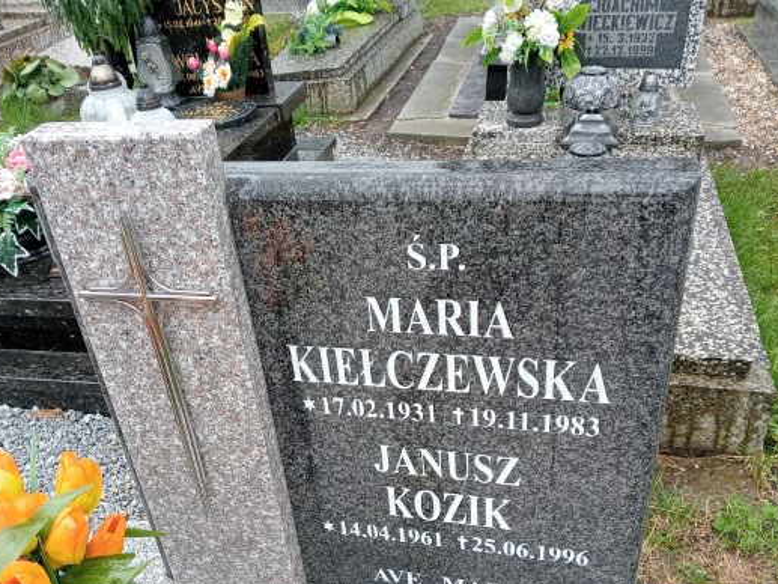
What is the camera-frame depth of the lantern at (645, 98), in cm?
271.0
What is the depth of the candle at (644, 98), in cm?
271.0
